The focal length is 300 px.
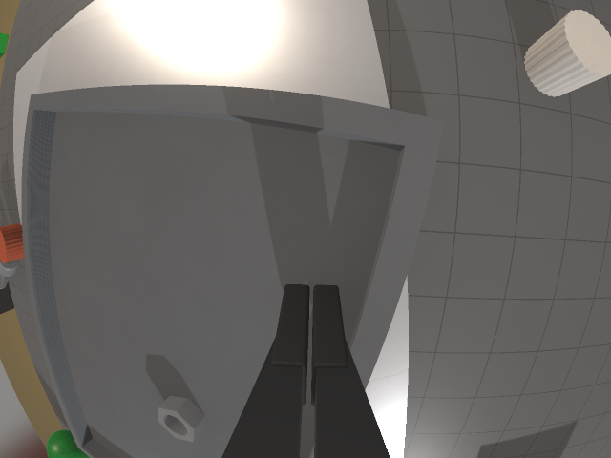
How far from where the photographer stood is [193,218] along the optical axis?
9.6cm

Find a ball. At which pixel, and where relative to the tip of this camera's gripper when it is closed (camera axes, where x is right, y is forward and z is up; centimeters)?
(63, 446), offset (-20.3, 6.0, -15.8)

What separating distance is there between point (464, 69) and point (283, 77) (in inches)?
2.14

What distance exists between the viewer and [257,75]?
8.5 cm

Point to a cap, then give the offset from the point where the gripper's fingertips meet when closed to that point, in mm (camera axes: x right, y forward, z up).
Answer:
(569, 54), offset (60, -44, 63)

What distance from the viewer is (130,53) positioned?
0.313 ft

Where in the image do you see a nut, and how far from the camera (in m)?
[184,414], 0.105 m

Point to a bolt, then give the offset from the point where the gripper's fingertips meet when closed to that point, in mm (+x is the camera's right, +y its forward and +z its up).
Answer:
(7, 271), offset (-204, 46, -7)

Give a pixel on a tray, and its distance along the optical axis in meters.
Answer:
(207,244), 0.096 meters

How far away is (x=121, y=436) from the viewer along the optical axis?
0.14 meters

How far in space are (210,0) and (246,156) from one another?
64 millimetres

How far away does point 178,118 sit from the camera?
0.09 metres

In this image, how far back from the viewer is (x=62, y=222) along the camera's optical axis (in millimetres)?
116

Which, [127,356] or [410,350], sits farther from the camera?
[127,356]

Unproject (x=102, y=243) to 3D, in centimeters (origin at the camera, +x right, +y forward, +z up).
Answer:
(-8.7, 11.0, -0.6)

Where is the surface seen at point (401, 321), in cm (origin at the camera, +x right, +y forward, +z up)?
(3.0, 8.8, -2.8)

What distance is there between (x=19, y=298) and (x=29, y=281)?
0.09 m

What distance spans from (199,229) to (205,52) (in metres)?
0.06

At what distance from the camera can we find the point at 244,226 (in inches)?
3.60

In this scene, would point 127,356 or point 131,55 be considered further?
point 127,356

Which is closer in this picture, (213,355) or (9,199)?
(213,355)

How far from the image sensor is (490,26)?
0.07 m
